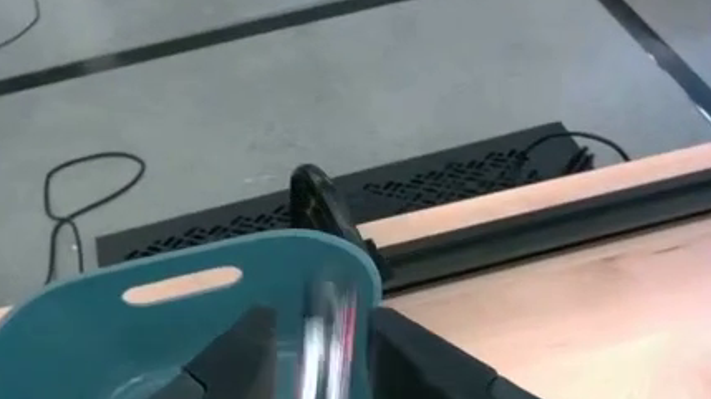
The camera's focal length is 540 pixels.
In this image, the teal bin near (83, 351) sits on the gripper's left.
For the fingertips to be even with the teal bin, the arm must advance 9 centimeters.
